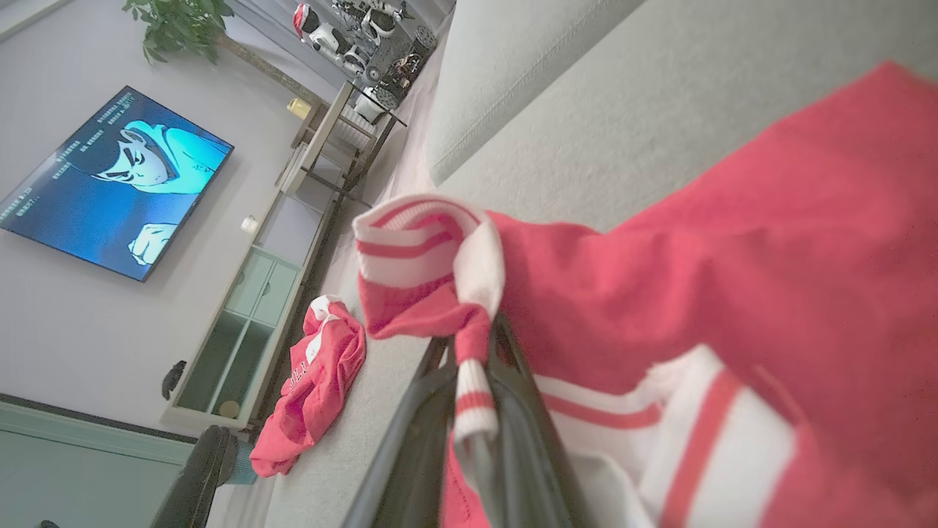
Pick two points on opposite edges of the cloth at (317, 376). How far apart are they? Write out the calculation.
True size ≈ 21.9 cm
Endpoints: (275, 473), (347, 309)
Size in the image = sqrt((347 - 275)^2 + (473 - 309)^2) = 179 px
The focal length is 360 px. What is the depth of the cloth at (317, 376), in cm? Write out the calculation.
Depth = focal length * true size / size in the image = 360 * 21.9 / 179 = 44.0 cm
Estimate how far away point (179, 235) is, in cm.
222.2
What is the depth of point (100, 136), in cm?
208.2
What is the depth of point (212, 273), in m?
2.253
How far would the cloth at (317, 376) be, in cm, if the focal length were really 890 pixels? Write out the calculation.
Depth = focal length * true size / size in the image = 890 * 21.9 / 179 = 108.9 cm
